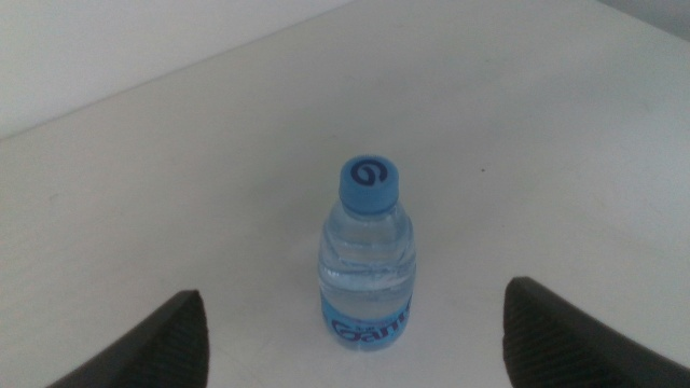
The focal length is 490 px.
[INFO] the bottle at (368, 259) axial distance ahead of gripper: 15.8 centimeters
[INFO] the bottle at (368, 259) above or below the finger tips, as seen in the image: Above
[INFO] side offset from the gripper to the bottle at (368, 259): Right: 1.0 centimeters
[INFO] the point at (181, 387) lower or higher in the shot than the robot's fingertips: Lower
